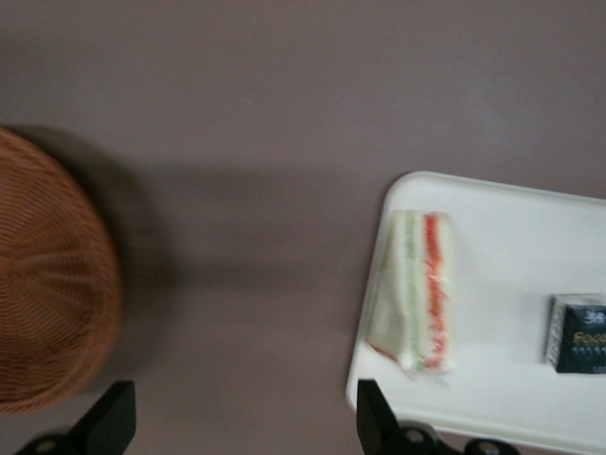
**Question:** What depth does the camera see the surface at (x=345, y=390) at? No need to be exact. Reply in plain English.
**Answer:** Along the camera's viewing axis, the surface at (x=345, y=390) is 41 cm out.

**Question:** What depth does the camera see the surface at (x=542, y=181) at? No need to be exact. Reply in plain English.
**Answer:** Along the camera's viewing axis, the surface at (x=542, y=181) is 36 cm out.

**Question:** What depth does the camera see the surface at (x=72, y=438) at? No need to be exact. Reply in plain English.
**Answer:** Along the camera's viewing axis, the surface at (x=72, y=438) is 11 cm out.

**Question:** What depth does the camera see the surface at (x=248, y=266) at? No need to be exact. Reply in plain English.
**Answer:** Along the camera's viewing axis, the surface at (x=248, y=266) is 39 cm out.

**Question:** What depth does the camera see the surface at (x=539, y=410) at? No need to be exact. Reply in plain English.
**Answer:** Along the camera's viewing axis, the surface at (x=539, y=410) is 40 cm out.

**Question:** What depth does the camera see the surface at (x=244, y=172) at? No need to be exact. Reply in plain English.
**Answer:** Along the camera's viewing axis, the surface at (x=244, y=172) is 38 cm out.

